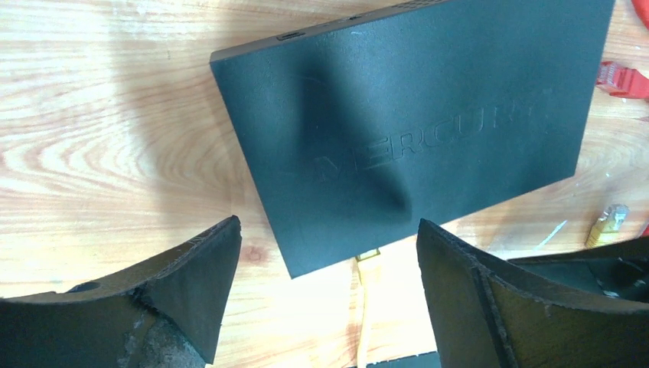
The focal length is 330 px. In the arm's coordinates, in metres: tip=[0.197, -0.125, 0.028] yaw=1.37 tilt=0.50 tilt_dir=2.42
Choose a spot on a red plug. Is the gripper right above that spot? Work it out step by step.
Red plug: at (623, 82)
Where the gripper would land: (327, 225)
Offset right in the image ≈ 0.171 m
Offset up in the image ≈ 0.056 m
Image right, in the arm's axes = (cos(yaw), sin(yaw)) = (cos(1.37), sin(1.37)) = (0.199, 0.980)
Image up, in the arm's axes = (-sin(yaw), cos(yaw)) = (-0.980, 0.199)
Move = offset right * image right + offset up * image up = 0.171 * (0.199, 0.980) + 0.056 * (-0.980, 0.199) = (-0.021, 0.179) m
Goal = tip + move = (0.197, -0.125) + (-0.021, 0.179) = (0.176, 0.054) m
Length of the move = sqrt((-0.021)^2 + 0.179^2) = 0.180 m
Lined up (within 0.02 m)? 0.180 >= 0.02, so no
